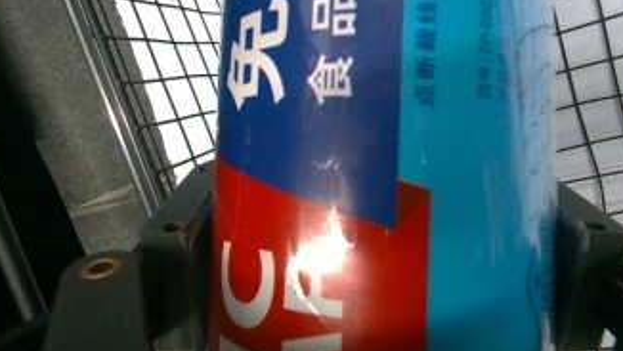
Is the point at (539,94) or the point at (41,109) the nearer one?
Pretty sure it's the point at (539,94).

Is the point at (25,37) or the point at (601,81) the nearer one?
Pretty sure it's the point at (601,81).

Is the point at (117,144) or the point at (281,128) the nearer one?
Pretty sure it's the point at (281,128).

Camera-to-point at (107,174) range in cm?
Estimated at 115.2 centimeters.

